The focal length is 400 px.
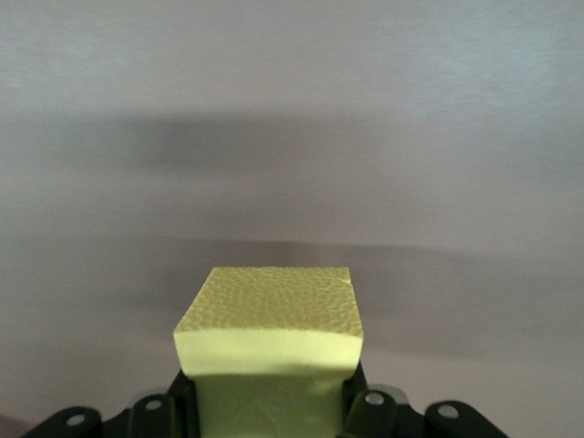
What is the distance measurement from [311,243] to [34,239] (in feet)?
0.58

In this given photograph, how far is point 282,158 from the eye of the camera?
0.729 ft

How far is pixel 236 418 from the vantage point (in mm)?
128

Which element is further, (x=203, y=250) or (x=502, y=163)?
(x=203, y=250)

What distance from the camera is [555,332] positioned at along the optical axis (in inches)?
9.05

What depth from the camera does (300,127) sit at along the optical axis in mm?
216

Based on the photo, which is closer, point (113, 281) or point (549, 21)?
point (549, 21)

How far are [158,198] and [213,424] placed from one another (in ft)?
0.47

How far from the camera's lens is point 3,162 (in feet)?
0.80

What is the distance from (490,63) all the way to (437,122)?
0.04 m

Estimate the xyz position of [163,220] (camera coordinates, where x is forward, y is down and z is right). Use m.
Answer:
(0.242, 0.001, -0.076)

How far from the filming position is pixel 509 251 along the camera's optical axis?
0.22 meters

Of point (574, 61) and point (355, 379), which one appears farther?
point (574, 61)

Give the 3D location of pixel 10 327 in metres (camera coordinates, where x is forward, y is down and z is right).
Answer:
(0.280, 0.074, -0.193)

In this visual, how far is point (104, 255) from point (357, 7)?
20.5 cm

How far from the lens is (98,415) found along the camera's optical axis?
0.365ft

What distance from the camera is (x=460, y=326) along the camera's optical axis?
9.31 inches

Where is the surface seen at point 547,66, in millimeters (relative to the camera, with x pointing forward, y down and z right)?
(192, -75, 125)

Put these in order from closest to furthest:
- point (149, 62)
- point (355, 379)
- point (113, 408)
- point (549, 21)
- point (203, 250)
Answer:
point (355, 379) < point (549, 21) < point (149, 62) < point (203, 250) < point (113, 408)

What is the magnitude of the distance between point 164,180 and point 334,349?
0.15m

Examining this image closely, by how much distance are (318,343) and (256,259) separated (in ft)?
0.41

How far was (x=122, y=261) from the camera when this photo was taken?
0.832ft

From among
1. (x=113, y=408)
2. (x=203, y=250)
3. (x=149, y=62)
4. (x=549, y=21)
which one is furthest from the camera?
(x=113, y=408)
